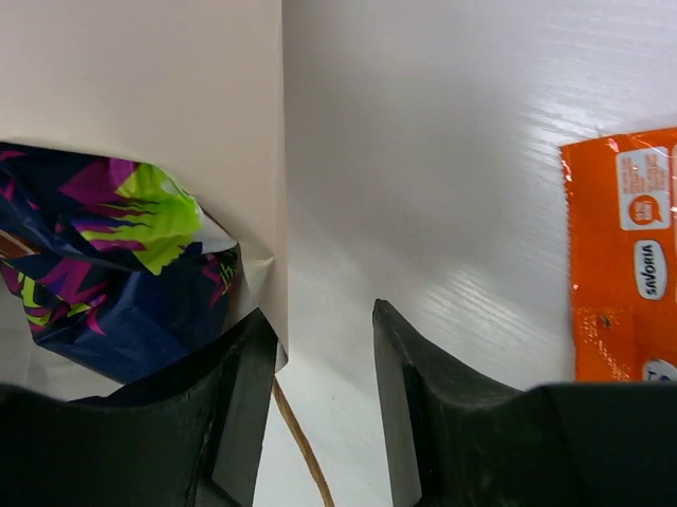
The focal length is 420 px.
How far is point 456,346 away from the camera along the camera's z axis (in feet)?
0.650

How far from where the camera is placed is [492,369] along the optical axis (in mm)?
190

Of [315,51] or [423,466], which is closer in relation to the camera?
[423,466]

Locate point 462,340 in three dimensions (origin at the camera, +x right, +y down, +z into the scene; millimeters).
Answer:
(57, 40, 196)

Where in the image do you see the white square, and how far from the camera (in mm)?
(642,203), 145 mm

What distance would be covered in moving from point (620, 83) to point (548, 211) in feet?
0.166

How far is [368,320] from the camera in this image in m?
0.225

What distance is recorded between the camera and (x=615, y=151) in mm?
149

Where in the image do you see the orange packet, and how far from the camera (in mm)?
[619,306], 154 mm

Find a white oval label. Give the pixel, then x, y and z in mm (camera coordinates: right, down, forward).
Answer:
(650,269), at (110, 5, 146)

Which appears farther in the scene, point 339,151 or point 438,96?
point 339,151

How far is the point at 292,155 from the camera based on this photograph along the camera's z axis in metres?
0.242

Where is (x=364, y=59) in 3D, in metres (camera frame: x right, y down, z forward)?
(0.012, -0.098, 0.207)

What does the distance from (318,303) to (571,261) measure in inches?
5.26

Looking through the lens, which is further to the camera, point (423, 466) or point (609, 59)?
point (609, 59)

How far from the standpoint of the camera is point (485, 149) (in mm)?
178

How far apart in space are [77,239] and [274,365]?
69mm

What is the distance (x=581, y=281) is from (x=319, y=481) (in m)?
0.198

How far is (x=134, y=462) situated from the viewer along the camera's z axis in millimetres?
51

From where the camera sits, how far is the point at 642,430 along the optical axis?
0.104ft
